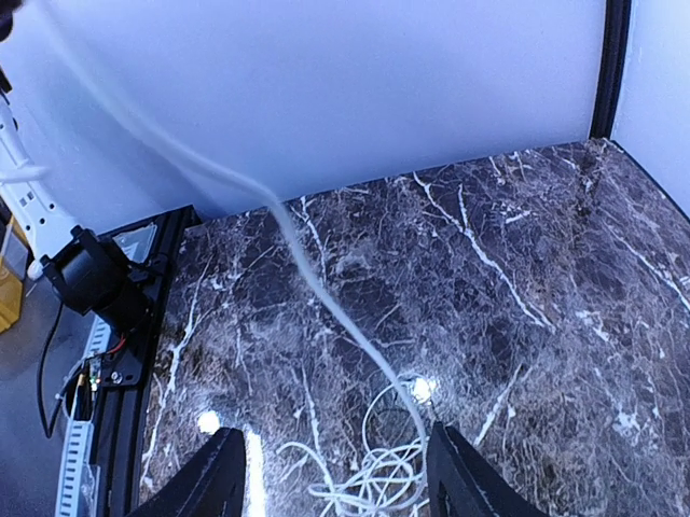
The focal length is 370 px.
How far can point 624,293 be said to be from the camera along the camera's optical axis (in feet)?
1.007

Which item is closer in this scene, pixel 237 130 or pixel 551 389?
pixel 551 389

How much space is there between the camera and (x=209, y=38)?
0.388m

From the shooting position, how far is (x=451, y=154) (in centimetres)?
53.3

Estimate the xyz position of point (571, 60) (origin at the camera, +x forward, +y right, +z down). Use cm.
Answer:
(43.0, 36.3, -30.5)

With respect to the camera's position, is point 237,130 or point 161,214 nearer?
point 237,130

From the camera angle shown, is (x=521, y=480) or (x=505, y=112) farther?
(x=505, y=112)

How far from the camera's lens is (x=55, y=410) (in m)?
0.350

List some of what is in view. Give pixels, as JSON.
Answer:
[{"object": "taut strand", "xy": [323, 291]}]

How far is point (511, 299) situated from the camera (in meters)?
0.342

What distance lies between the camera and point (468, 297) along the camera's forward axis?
356 mm

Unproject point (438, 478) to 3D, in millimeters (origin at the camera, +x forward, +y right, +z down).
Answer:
(67, 22, 47)

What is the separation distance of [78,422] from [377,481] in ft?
1.161

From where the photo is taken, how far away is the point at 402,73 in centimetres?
44.3

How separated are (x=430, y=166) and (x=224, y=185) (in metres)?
0.323

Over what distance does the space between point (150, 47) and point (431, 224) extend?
42.9 centimetres

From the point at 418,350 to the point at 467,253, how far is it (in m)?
0.130

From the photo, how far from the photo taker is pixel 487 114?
0.490m
